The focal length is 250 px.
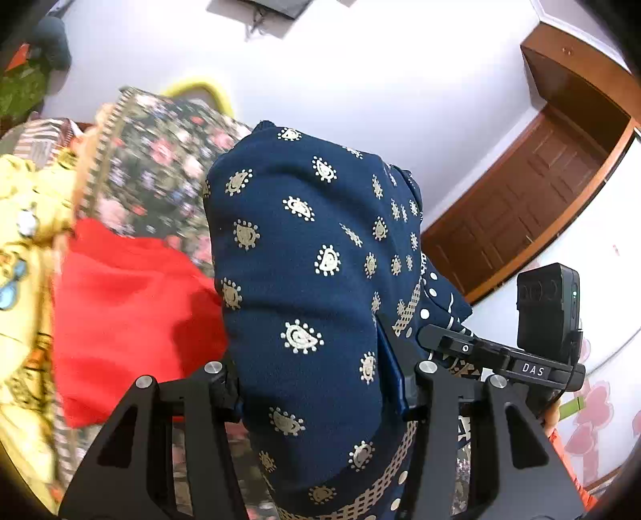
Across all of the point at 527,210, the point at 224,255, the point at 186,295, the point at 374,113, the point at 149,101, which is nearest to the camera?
the point at 224,255

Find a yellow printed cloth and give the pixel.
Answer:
[23,248]

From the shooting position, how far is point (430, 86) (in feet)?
3.63

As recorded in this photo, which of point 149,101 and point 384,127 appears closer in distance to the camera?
point 149,101

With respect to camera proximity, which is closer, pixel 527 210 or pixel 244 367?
pixel 244 367

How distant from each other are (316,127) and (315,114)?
0.09 metres

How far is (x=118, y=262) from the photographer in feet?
0.77

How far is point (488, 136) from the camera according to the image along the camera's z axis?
1487mm

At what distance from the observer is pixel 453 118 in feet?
4.34

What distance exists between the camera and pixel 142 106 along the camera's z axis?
303mm

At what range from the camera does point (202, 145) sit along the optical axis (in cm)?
41.0

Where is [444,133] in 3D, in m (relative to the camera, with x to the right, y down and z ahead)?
(0.869, -0.877, 1.418)

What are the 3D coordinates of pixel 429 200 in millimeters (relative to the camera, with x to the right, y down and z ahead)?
(949, -507, 1984)

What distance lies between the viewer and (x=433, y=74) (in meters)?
1.03

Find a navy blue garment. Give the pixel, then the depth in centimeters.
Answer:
(304, 255), 8.3 centimeters

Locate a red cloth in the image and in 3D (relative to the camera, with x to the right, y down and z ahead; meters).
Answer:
(128,312), at (-0.223, 0.063, 0.215)

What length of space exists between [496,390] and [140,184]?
1.493ft

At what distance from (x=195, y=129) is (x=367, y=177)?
0.45m

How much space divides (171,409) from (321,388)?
5.3cm

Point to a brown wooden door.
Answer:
(533, 191)

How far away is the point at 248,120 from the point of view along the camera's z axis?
3.580 ft
